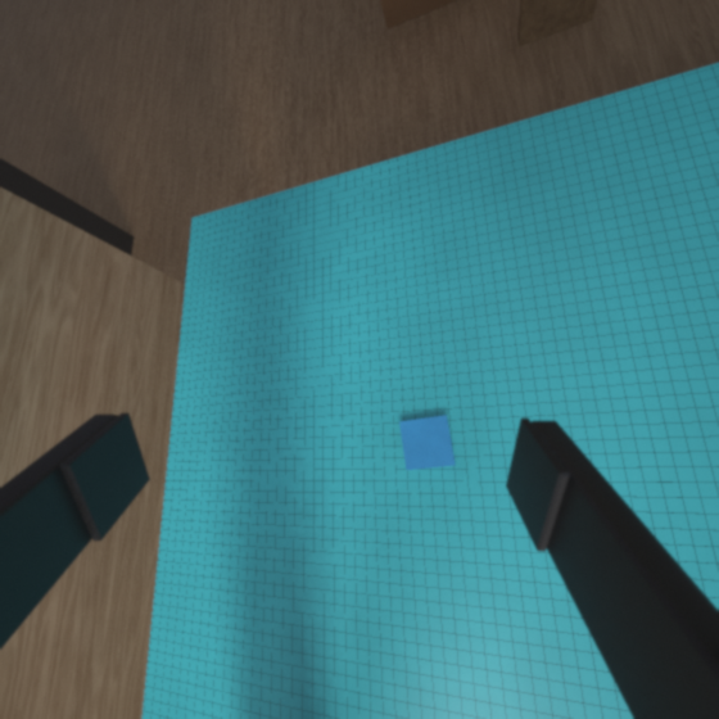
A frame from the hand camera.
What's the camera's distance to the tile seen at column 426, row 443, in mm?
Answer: 325 millimetres.
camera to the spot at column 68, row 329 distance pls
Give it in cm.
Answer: 51.4 centimetres.
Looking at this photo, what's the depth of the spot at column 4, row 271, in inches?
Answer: 17.7 inches.
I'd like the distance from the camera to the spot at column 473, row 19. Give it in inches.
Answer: 55.1 inches.
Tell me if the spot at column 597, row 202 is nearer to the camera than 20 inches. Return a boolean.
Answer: True
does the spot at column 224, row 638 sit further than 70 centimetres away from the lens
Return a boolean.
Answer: False
